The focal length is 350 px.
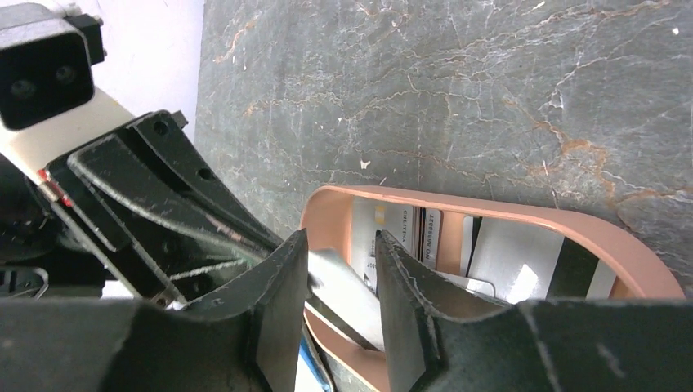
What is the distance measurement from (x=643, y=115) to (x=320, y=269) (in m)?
0.136

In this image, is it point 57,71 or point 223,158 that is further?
point 223,158

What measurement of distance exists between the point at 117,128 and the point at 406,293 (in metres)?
0.175

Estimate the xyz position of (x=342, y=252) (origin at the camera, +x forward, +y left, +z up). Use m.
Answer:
(0.252, 0.002, -0.040)

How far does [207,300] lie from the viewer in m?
0.076

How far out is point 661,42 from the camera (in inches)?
4.64

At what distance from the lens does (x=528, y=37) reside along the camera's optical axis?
15.3 centimetres

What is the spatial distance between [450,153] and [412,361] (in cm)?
14.0

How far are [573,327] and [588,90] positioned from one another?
138mm

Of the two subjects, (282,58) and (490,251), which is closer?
(490,251)

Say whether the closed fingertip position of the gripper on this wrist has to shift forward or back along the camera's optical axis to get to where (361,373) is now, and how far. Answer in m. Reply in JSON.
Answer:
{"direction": "forward", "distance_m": 0.043}

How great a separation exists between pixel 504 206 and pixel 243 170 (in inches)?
14.15

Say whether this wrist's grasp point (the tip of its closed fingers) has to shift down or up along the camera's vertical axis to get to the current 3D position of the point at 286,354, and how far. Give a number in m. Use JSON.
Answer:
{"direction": "down", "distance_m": 0.025}

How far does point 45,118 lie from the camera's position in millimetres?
165

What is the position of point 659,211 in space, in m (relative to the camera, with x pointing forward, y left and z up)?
(0.119, -0.107, -0.005)

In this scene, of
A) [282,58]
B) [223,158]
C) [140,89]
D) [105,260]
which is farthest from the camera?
[140,89]

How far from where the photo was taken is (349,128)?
262mm

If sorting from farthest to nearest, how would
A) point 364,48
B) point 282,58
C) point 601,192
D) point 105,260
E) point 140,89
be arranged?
point 140,89 > point 282,58 > point 364,48 > point 105,260 > point 601,192

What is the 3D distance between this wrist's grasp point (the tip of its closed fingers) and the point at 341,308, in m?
0.042

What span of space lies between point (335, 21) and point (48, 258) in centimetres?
26.9

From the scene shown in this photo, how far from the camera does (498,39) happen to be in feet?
0.540

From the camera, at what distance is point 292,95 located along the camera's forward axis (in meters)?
0.335

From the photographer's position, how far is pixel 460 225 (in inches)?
6.98

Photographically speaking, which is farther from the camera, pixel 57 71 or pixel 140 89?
pixel 140 89

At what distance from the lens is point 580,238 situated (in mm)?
99

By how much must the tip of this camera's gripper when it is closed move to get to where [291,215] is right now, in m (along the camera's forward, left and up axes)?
(0.193, 0.050, -0.001)

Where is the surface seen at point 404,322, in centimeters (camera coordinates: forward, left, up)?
(7.6, -1.3, -2.7)
